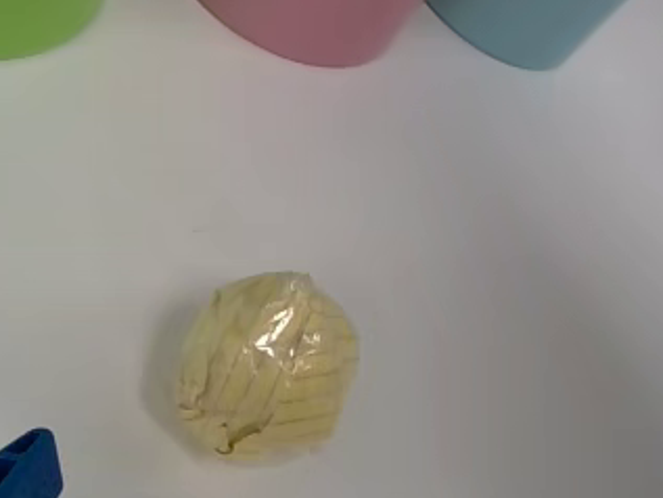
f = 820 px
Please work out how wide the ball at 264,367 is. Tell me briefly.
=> My estimate is 6.4 cm.
